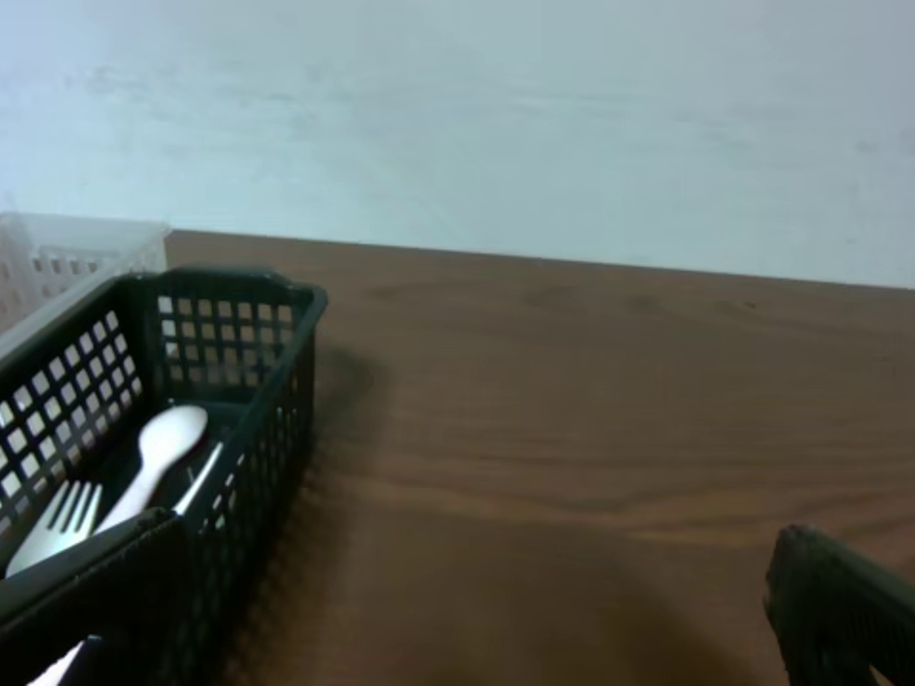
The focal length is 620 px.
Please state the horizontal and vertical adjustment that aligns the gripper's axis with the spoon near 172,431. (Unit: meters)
Move 0.175 m to the left and 0.123 m down.
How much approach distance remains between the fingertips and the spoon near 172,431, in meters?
Around 0.227 m to go.
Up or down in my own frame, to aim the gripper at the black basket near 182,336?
You'd move down.
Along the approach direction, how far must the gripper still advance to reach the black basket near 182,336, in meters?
0.264 m in the pointing direction.
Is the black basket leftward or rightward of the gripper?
left
